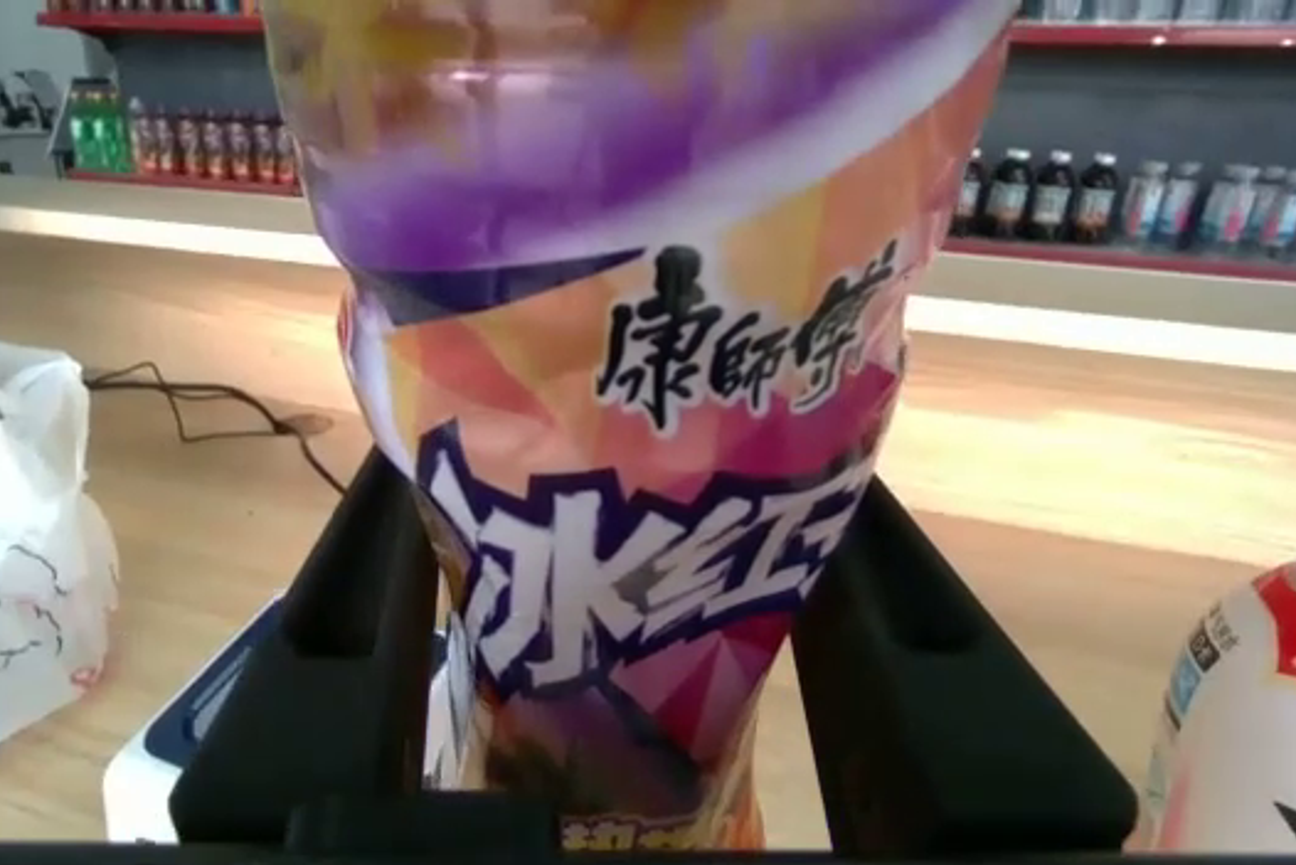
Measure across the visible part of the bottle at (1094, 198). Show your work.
Real span ≈ 16.8 cm
Edge pixels: (1087, 243), (1102, 153)
Span in pixels = √((1102 - 1087)² + (243 - 153)²) = 91 px
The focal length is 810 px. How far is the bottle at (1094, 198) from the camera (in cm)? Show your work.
Distance = focal length · real span / span in pixels = 810 · 16.8 / 91 = 149.5 cm
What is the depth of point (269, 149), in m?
1.967
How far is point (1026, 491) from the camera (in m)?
0.477
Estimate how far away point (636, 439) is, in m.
0.069
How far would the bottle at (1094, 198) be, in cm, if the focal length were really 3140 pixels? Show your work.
Distance = focal length · real span / span in pixels = 3140 · 16.8 / 91 = 579.7 cm
